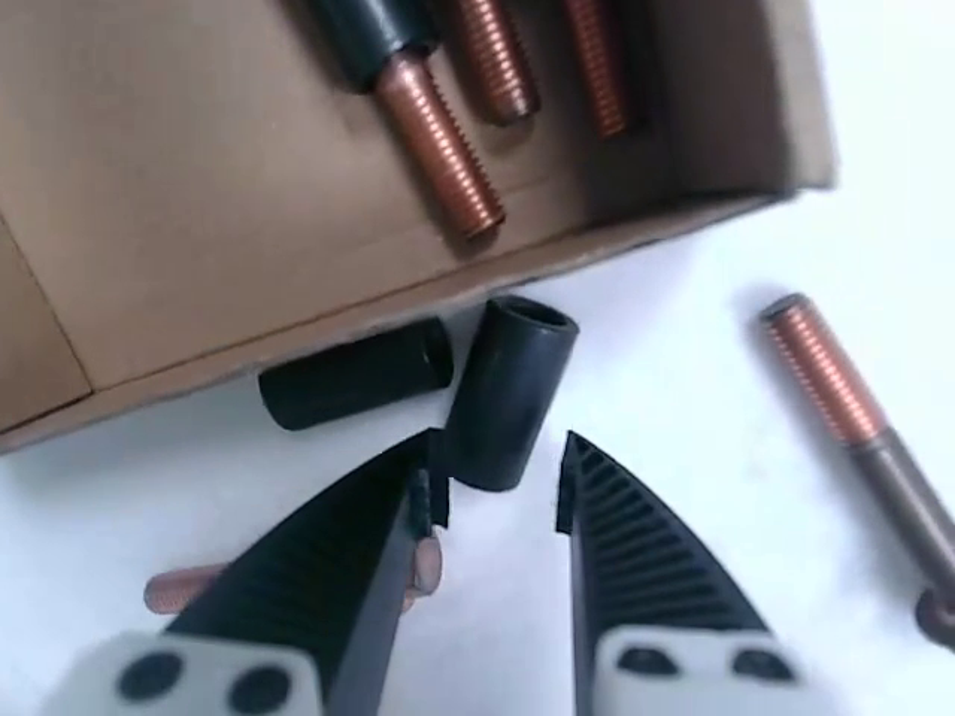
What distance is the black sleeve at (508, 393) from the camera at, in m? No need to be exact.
Roughly 0.12 meters.
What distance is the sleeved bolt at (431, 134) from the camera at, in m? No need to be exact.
Roughly 0.12 meters.
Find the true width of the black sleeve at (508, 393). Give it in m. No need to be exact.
Probably around 0.02 meters.
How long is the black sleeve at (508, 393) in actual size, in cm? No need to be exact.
Maybe 4 centimeters.
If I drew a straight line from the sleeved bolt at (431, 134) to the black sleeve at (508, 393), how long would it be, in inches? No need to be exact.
roughly 2 inches
